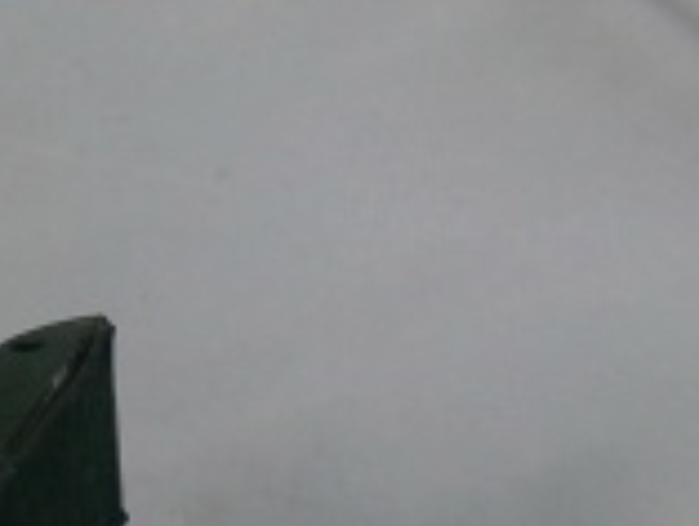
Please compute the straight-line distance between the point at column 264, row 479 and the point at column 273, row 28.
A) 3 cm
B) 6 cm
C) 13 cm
C
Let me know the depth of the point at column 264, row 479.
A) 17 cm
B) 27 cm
A
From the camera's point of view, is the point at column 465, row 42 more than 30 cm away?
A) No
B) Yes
A
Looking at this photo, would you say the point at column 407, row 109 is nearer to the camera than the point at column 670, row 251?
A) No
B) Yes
A
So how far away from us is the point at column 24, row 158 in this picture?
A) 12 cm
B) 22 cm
B
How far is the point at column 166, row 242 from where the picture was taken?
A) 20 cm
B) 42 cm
A
